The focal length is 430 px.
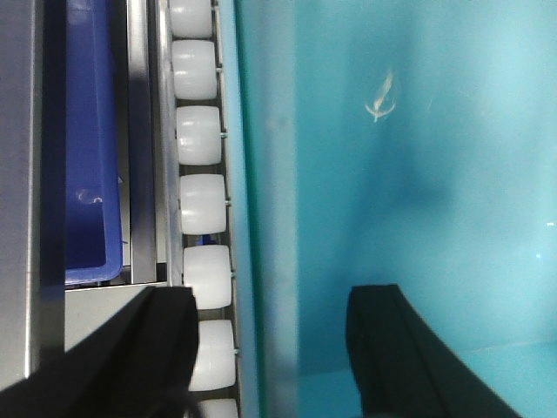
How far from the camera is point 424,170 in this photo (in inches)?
8.33

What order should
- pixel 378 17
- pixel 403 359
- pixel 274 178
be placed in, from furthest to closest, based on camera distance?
pixel 378 17, pixel 274 178, pixel 403 359

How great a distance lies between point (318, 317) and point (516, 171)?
12.2cm

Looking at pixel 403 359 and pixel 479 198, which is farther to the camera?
pixel 479 198

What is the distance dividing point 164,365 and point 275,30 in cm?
10.0

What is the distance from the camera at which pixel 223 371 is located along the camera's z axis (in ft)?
0.69

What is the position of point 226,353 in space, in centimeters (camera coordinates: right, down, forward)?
(-2.0, 8.0, 21.2)

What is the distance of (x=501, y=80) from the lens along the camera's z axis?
0.21 meters

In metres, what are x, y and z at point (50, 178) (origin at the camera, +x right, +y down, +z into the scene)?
(-0.110, -0.005, 0.217)

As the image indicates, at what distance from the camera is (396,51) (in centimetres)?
20.6

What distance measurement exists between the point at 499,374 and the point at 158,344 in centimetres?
19.4

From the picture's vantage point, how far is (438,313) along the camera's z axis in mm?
217

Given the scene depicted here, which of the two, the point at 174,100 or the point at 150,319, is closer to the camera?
the point at 150,319

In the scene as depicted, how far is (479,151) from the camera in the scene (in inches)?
8.35

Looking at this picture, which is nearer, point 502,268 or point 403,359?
point 403,359

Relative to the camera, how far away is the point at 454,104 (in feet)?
0.69

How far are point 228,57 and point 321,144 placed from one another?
0.07 metres

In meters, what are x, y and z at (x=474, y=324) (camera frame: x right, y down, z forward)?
(0.104, 0.068, 0.219)

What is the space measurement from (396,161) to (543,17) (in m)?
0.10

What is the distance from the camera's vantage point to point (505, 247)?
0.709 feet

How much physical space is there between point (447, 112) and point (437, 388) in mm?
164

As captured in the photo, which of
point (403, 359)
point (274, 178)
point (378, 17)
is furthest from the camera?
point (378, 17)

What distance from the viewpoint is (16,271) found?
20.0cm
